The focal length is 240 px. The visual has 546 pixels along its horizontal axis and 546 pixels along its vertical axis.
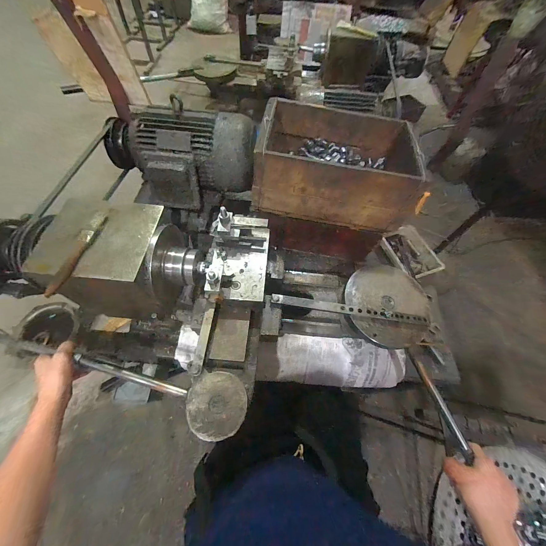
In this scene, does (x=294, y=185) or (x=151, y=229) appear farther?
(x=294, y=185)

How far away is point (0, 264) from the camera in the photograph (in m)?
0.44

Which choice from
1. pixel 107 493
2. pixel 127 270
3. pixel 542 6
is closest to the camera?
pixel 127 270

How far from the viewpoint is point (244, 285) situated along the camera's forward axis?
1.589 ft

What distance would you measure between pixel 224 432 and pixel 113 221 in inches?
15.79

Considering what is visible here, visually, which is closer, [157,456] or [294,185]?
[294,185]

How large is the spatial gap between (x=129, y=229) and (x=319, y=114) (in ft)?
1.74

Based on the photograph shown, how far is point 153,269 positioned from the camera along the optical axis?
0.42 metres

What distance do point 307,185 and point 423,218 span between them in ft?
5.75

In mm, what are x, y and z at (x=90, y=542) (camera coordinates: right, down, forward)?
(-707, 1046, 940)

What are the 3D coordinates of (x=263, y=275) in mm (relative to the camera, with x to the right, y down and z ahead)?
(-19, 4, 497)

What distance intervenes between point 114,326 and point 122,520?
0.99m

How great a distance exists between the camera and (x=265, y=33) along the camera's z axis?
194.4cm

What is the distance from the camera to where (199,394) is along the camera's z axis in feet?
1.36

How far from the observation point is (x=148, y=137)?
585 millimetres

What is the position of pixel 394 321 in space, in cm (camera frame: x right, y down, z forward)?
(25.6, 10.2, 51.1)

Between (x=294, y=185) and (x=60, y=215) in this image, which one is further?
(x=294, y=185)

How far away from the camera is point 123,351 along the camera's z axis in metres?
0.62

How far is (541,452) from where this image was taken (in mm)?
824

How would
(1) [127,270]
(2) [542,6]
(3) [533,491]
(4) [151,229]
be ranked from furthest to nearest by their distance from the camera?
(2) [542,6] > (3) [533,491] > (4) [151,229] > (1) [127,270]

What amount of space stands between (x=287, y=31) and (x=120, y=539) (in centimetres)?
333.3

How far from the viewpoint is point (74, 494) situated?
0.99 m

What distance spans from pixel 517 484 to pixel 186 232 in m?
0.98
